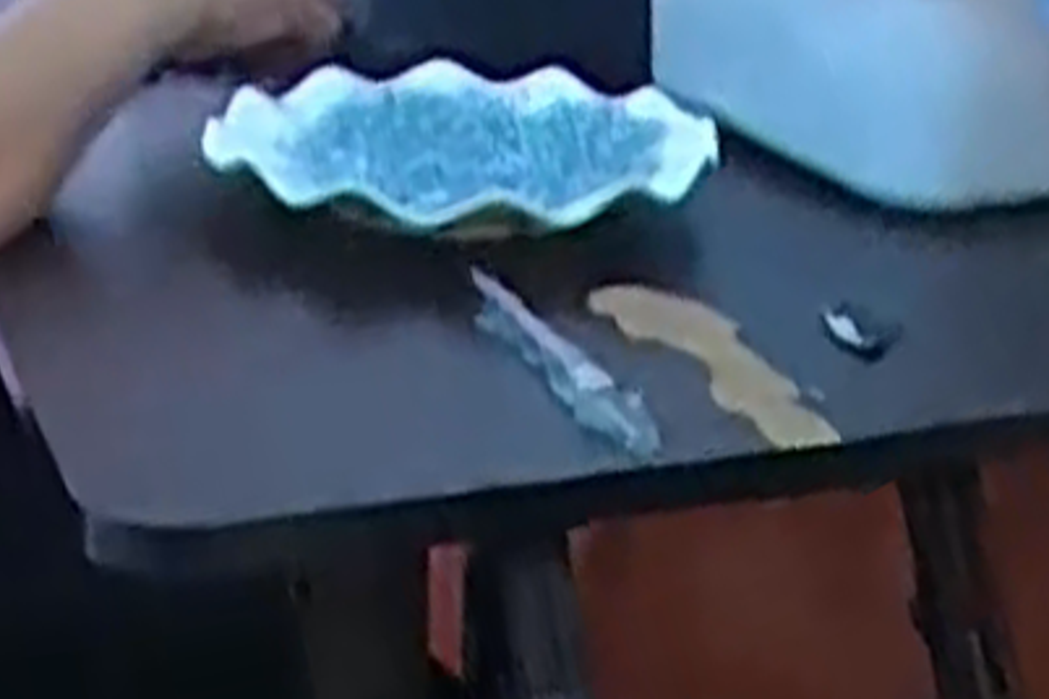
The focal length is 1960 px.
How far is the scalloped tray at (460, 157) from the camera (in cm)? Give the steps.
Opposite edges: (200, 147), (720, 147)
True size ≈ 19.6 cm
Size in the image = 720 - 200 = 520 px
Depth = focal length · true size / size in the image = 1960 · 19.6 / 520 = 73.9 cm
